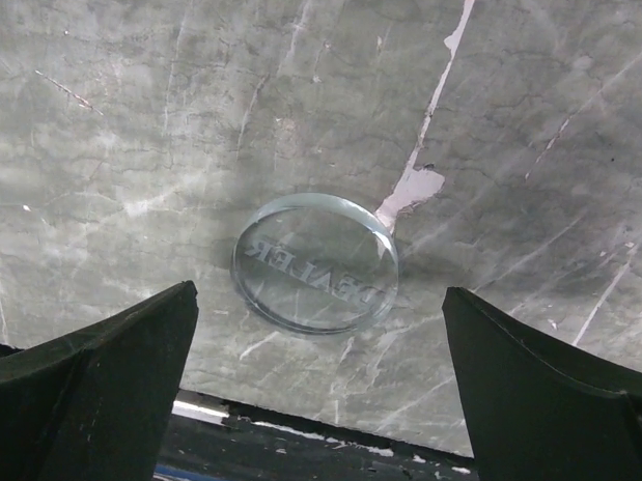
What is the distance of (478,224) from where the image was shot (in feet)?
0.469

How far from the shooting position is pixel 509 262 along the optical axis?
0.490 feet

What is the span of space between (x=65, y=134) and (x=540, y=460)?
15.5cm

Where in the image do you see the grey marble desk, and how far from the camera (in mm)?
(95, 115), 139 mm

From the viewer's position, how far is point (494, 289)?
0.156 metres

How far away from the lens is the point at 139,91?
0.437 feet

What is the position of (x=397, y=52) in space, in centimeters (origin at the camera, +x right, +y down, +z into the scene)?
(2.0, -5.0, 11.8)

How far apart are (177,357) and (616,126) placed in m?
0.141

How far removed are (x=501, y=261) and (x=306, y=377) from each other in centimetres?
9.6

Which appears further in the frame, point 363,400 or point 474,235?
point 363,400

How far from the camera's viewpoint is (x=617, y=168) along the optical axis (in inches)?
4.99

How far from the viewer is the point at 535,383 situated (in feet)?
0.261

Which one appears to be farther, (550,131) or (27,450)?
(550,131)

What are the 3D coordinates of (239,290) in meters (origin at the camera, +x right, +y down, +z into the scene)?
(-0.031, 0.019, 0.172)

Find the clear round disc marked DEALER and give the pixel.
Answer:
[315,263]

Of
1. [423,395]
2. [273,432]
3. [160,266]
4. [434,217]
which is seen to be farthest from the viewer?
[273,432]

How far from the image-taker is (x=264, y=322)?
17.9cm

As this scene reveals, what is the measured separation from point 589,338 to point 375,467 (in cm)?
12.3

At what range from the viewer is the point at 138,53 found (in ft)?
0.416
